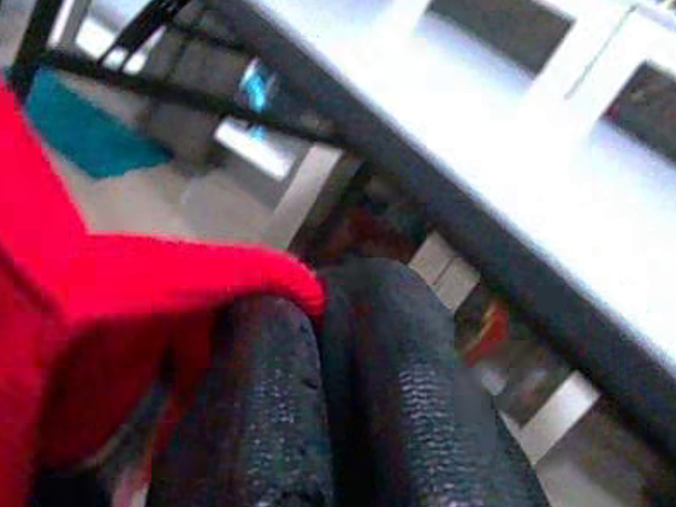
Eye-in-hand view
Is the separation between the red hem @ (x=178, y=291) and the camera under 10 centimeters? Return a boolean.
true
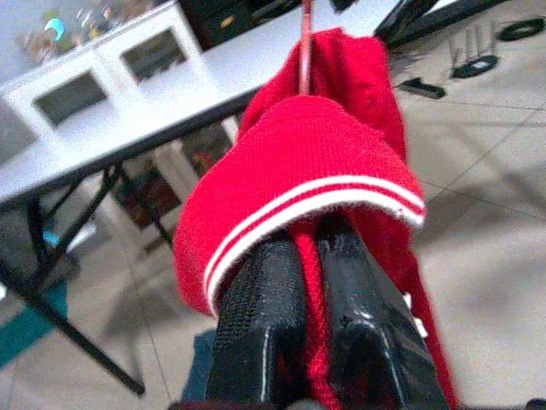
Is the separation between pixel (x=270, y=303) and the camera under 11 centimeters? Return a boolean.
true
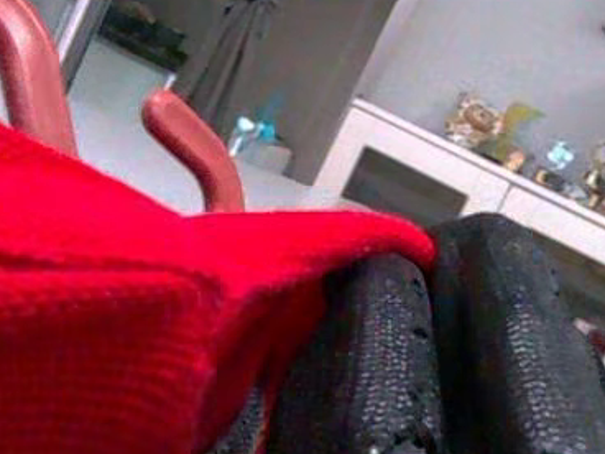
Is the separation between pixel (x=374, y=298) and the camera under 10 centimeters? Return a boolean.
true
